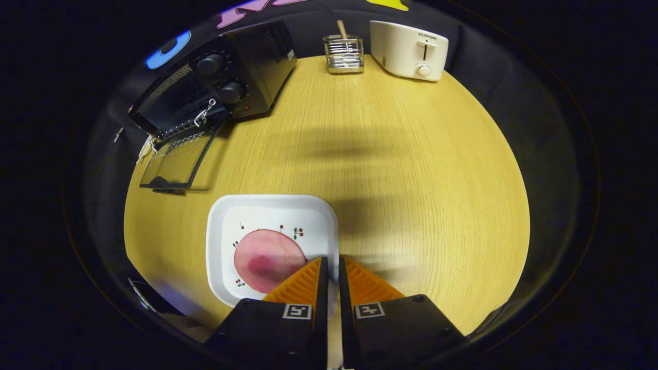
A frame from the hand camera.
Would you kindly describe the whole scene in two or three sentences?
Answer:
A fisheye view looks over a light wooden tabletop, with a two-fingered black and orange gripper at the bottom edge. A white tray with a flat, round pink item sits near the gripper. Farther back are a black toaster oven with its door open, a metal rack-like object and a white toaster, with dark fabric around the surface.
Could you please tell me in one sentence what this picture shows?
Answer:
A gripper with orange fingers reaches toward a white tray holding a flat pink item on a wooden surface, with kitchen appliances farther back.
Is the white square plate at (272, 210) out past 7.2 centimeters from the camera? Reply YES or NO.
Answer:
YES
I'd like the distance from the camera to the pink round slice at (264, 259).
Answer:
14.7 centimeters
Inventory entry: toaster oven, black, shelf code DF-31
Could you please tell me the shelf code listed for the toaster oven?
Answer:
The listed shelf code is DF-31.
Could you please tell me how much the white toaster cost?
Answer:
I'm sorry, but the photo doesn't show what the toaster cost.
